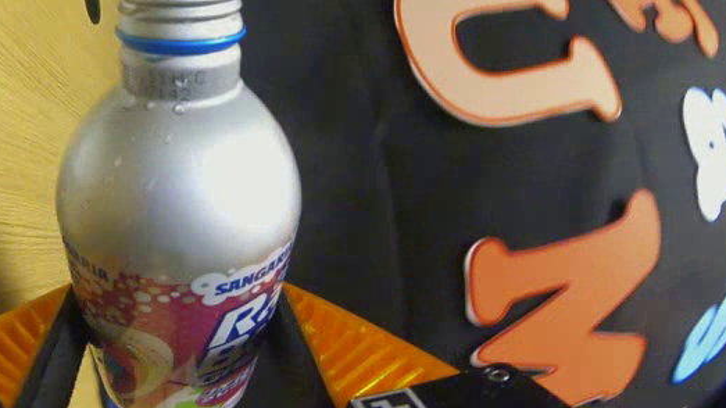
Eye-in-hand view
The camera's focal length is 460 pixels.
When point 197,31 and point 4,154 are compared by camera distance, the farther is point 4,154.
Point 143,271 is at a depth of 3.4 inches.
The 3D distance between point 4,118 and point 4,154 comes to 1.2 inches.
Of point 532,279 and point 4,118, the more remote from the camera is point 532,279.
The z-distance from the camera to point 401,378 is 4.3 inches.
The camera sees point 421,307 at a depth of 21.1 inches.
